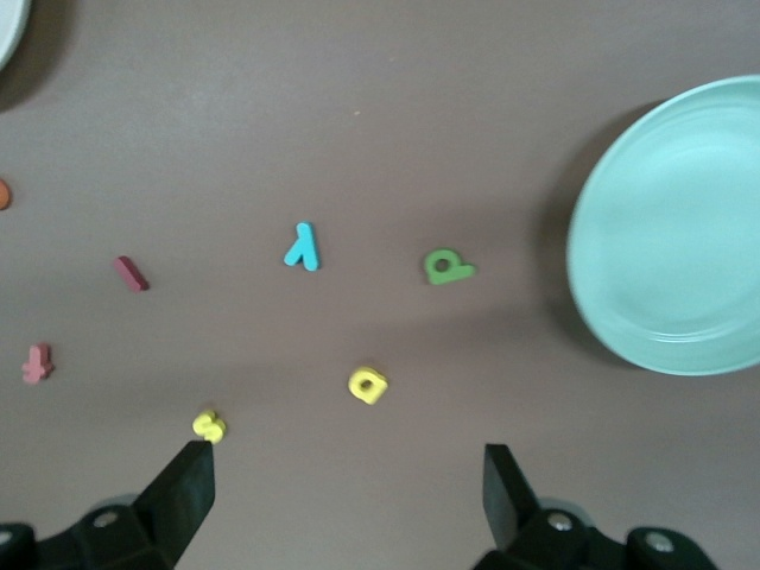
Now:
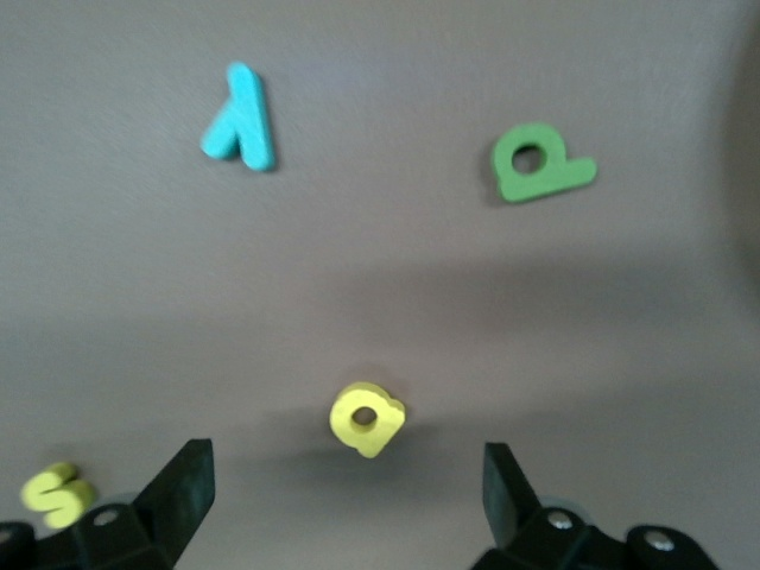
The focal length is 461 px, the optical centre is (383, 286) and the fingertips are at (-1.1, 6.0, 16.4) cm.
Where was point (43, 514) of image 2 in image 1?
[199, 435]
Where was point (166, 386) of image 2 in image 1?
[263, 371]
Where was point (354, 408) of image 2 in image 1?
[361, 380]
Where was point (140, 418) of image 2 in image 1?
[249, 387]
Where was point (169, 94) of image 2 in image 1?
[266, 234]
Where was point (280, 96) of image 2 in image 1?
[323, 236]
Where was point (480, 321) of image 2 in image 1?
[423, 339]
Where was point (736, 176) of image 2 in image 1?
[544, 271]
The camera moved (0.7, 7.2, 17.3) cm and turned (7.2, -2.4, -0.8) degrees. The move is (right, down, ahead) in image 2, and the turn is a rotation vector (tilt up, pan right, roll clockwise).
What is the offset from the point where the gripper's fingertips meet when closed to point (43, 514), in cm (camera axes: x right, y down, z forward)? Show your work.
Same point in image 1: (199, 435)
Lens distortion: small
Corrected for the turn = (199, 435) rotated by (-7.2, 2.4, 0.8) degrees = (210, 496)
Disparity in x = 210 − 43 = 167 px
Pixels from centre = 210 − 383 = -173 px
Depth = (focal length × move right − pixels from centre × move ahead) / disparity = (461 × 0.7 − (-173) × 17.3) / 167 = (322.7 − (-2992.9)) / 167 = 3315.6 / 167 = 19.9 cm
Right of the camera ≈ -14.9 cm
Down from the camera ≈ 9.9 cm
From the fingertips = (right, down, depth) − fingertips = (-14.9, 9.9, 19.9) − (-1.1, 6.0, 16.4) = (-13.8, 3.9, 3.5) cm
Between the fingers? no
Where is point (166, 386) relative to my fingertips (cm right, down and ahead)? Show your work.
Same point in image 1: (263, 371)
Lens distortion: small
Corrected for the turn = (263, 371) rotated by (-7.2, 2.4, 0.8) degrees = (278, 430)
Disparity in x = 278 − 166 = 112 px
Pixels from centre = 278 − 383 = -105 px
Depth = (focal length × move right − pixels from centre × move ahead) / disparity = (461 × 0.7 − (-105) × 17.3) / 112 = (322.7 − (-1816.5)) / 112 = 2139.2 / 112 = 19.1 cm
Right of the camera = (x − centre x) × depth / focal length = (166 − 383) × 19.1 / 461 = -9.0 cm
Down from the camera = (y − centre y) × depth / focal length = (386 − 286) × 19.1 / 461 = 4.1 cm
From the fingertips = (right, down, depth) − fingertips = (-9.0, 4.1, 19.1) − (-1.1, 6.0, 16.4) = (-7.9, -1.9, 2.7) cm
Between the fingers? no
